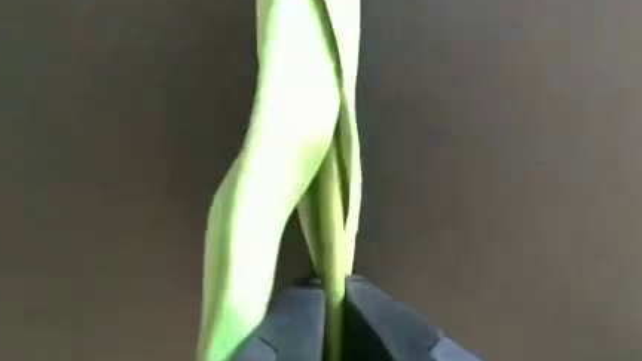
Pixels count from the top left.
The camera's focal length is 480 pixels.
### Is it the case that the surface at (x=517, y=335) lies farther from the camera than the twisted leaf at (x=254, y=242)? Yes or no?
Yes.

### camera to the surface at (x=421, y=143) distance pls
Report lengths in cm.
The depth is 11.5 centimetres.

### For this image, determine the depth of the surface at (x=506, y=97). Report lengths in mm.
It's 112 millimetres away.

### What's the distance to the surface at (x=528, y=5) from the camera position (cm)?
The depth is 10.6 centimetres.

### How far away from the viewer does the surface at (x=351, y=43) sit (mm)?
Its depth is about 93 millimetres.

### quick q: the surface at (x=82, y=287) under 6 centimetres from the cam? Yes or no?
No.

